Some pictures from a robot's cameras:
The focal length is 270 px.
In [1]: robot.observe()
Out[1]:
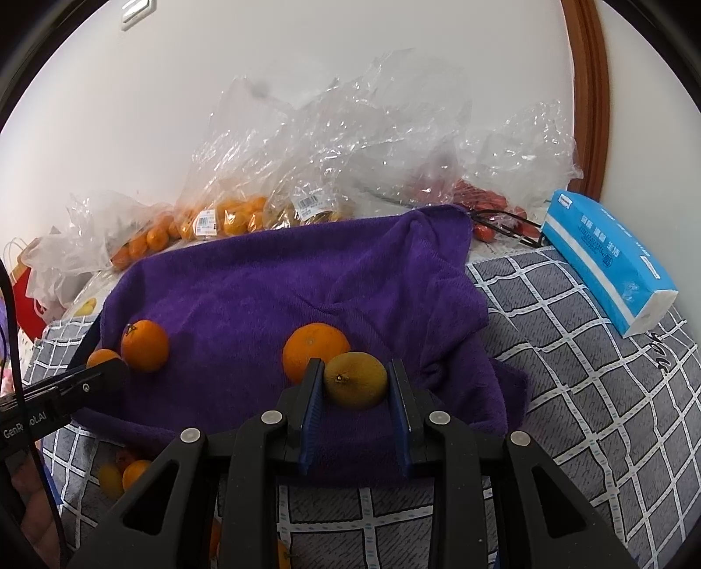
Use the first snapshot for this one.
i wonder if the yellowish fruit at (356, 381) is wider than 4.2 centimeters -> no
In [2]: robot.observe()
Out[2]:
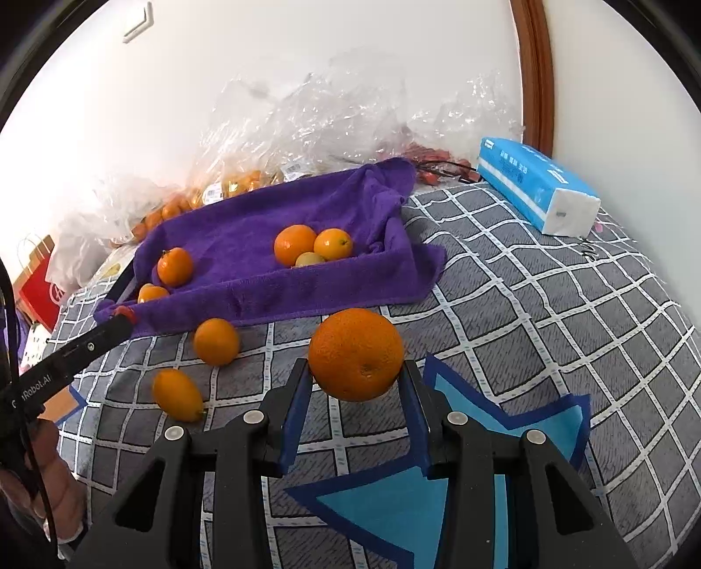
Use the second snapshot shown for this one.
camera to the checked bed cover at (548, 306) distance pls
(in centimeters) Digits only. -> 15.8
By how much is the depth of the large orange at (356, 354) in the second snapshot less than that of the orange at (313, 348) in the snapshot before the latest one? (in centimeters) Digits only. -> 3.9
